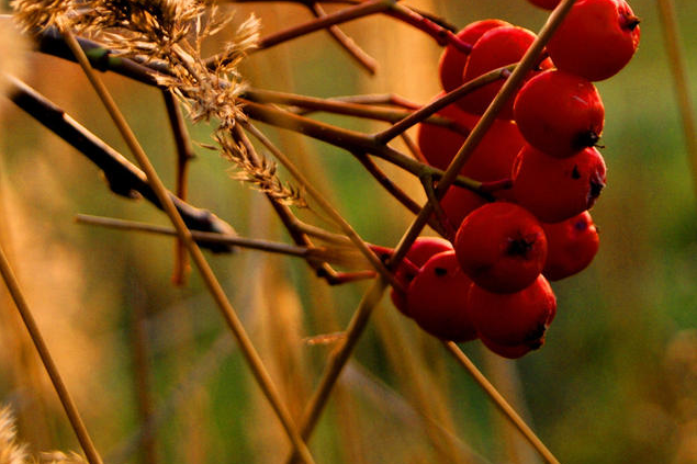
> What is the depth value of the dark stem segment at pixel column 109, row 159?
Maybe 14.7 cm.
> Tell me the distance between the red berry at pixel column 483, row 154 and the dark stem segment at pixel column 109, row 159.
Approximately 4.1 cm.
